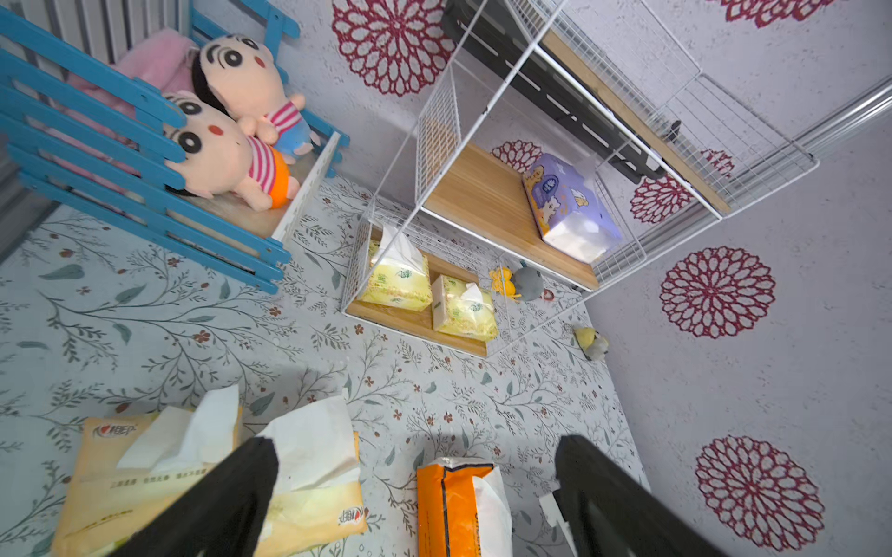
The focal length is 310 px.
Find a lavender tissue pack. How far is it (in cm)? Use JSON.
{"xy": [577, 227], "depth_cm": 40.9}
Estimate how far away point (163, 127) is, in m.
0.333
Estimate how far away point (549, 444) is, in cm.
58.2
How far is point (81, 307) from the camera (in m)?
0.333
